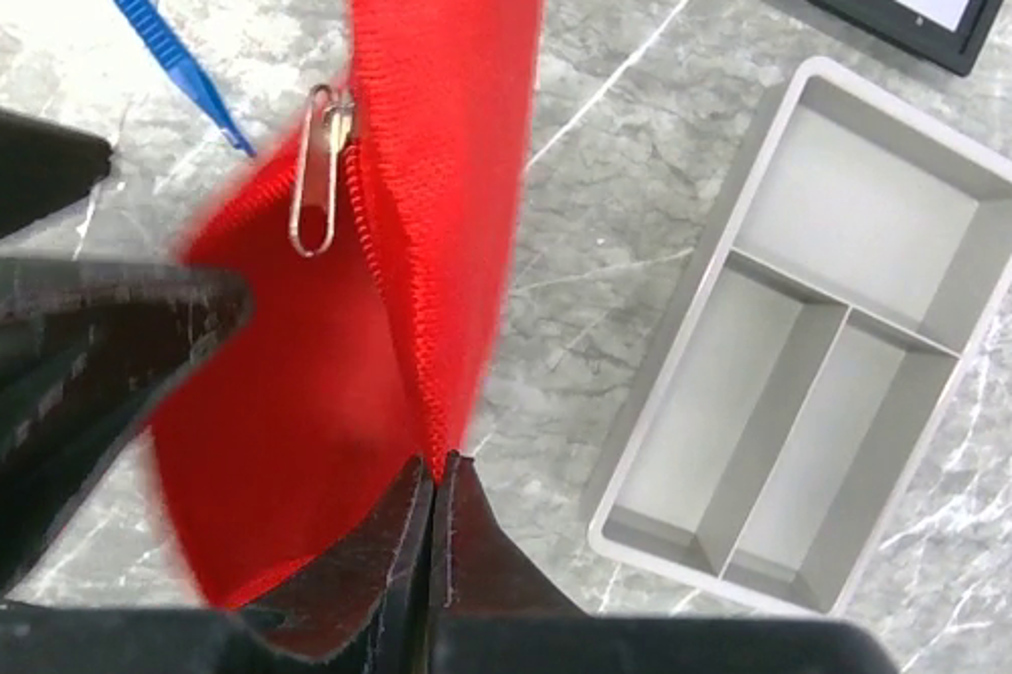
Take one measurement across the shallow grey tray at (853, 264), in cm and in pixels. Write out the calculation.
Actual size ≈ 23.3 cm
Edge pixels: (688, 582), (924, 117)
Apparent size = √((924 - 688)² + (582 - 117)²) = 521 px
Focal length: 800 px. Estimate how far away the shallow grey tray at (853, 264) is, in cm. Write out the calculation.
Distance = focal length · actual size / apparent size = 800 · 23.3 / 521 = 35.8 cm
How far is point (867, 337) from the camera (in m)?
0.40
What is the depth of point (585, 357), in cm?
37.8
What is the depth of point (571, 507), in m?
0.39
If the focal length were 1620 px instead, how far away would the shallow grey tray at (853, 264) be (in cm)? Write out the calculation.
Distance = focal length · actual size / apparent size = 1620 · 23.3 / 521 = 72.4 cm
